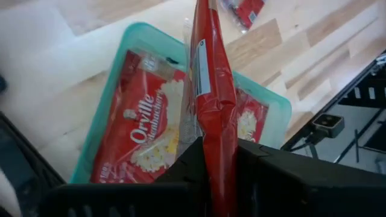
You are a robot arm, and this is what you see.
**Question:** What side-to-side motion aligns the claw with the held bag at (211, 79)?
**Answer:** left 0.3 cm

